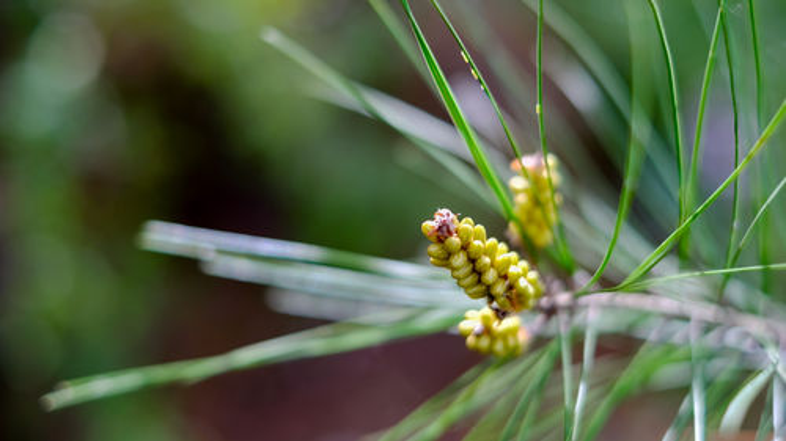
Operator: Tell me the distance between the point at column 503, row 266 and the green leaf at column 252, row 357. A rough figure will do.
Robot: About 6cm
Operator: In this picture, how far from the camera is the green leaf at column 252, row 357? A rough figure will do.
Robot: About 19cm
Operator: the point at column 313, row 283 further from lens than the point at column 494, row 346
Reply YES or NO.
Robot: YES
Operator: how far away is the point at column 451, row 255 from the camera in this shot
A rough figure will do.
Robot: About 14cm
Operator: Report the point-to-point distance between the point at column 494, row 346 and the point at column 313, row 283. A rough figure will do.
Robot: About 6cm
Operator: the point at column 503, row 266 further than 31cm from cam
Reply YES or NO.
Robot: NO
